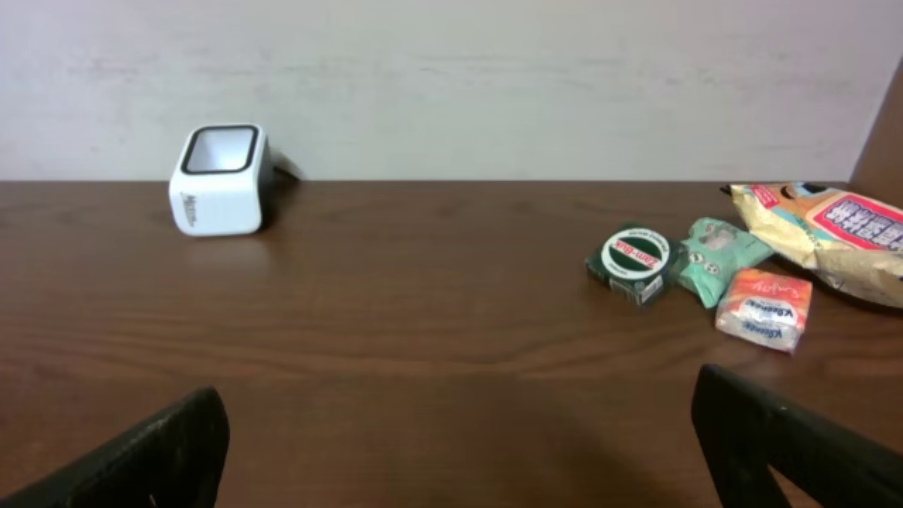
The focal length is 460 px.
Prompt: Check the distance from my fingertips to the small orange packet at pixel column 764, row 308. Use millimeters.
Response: The fingertips are 344 millimeters from the small orange packet at pixel column 764, row 308.

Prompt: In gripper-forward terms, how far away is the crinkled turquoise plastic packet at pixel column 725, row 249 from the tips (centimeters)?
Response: Roughly 30.6 centimeters.

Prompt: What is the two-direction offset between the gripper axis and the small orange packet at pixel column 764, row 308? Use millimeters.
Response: The sideways and vertical offset from the gripper's axis to the small orange packet at pixel column 764, row 308 is 237 millimeters right and 109 millimeters down.

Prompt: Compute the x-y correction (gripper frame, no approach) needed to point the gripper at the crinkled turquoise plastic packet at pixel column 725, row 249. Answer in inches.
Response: The alignment correction needed for the crinkled turquoise plastic packet at pixel column 725, row 249 in gripper coordinates is 9.8 inches right and 3.8 inches down.

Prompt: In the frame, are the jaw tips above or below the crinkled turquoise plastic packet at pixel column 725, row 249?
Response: In the frame, the jaw tips are below the crinkled turquoise plastic packet at pixel column 725, row 249.

